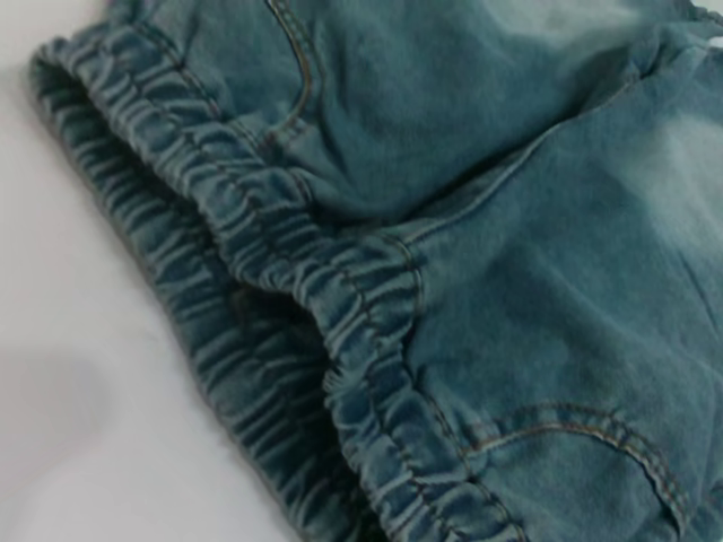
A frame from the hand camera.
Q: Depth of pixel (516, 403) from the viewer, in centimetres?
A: 23.1 centimetres
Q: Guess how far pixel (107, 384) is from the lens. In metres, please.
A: 0.189 metres
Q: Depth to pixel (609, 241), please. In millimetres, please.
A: 309 millimetres
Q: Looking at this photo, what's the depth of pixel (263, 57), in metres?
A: 0.260 metres
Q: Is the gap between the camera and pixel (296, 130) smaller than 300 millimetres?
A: yep
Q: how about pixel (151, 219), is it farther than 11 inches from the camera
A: nope
